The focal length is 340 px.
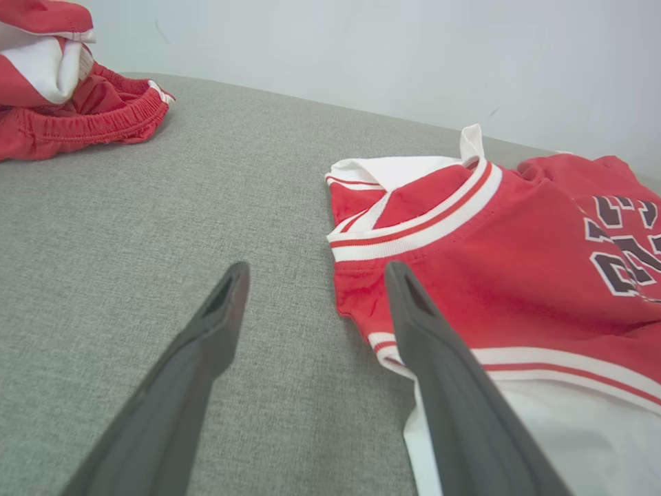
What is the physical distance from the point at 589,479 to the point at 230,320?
0.165m

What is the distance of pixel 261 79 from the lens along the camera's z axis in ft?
1.911

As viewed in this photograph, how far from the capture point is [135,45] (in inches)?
21.87

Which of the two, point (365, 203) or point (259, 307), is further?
point (365, 203)

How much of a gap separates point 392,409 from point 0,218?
0.826ft

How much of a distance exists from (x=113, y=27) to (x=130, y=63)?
5.7 centimetres

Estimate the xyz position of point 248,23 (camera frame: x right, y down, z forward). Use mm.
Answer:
(-132, -363, 535)

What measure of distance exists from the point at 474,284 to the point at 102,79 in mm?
341

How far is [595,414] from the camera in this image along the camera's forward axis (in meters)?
0.150

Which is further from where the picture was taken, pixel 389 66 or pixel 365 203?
pixel 389 66

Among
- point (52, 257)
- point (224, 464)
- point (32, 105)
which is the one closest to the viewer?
point (224, 464)

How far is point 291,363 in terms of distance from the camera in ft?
0.521

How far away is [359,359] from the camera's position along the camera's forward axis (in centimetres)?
16.6

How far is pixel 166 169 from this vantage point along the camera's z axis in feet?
0.787

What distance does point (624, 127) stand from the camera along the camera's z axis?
60.3 centimetres

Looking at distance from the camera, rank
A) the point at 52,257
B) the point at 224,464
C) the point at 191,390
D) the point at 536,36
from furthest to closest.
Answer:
the point at 536,36, the point at 52,257, the point at 224,464, the point at 191,390

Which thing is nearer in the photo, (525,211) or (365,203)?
(525,211)

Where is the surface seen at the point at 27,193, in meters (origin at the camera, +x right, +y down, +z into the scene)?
(-0.200, -0.037, 0.203)

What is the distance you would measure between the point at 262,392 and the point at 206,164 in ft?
0.584

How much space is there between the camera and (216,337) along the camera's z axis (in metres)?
0.080

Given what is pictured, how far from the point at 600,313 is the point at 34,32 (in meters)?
0.386

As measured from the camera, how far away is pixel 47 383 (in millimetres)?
131

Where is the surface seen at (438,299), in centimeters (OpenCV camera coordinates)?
(5.8, 2.8, 18.0)
